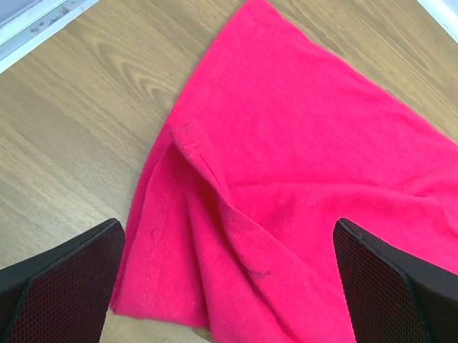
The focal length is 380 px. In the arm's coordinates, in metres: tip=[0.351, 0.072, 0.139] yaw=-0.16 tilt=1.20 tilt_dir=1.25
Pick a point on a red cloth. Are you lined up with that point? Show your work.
Red cloth: at (281, 143)
Where the gripper would land if it went straight down: (163, 256)
Gap right in the image ≈ 0.092 m
Gap up in the image ≈ 0.097 m
Image right, in the arm's axes = (cos(yaw), sin(yaw)) = (cos(-0.16), sin(-0.16)) = (0.987, -0.159)
Image up, in the arm's axes = (-sin(yaw), cos(yaw)) = (0.159, 0.987)
Move = gap right × image right + gap up × image up = 0.092 × (0.987, -0.159) + 0.097 × (0.159, 0.987) = (0.106, 0.081) m
Target = tip + move = (0.351, 0.072) + (0.106, 0.081) = (0.457, 0.153) m
Length of the move = √(0.106² + 0.081²) = 0.133 m
Lined up (within 0.02 m)? 0.133 ≥ 0.02, so no
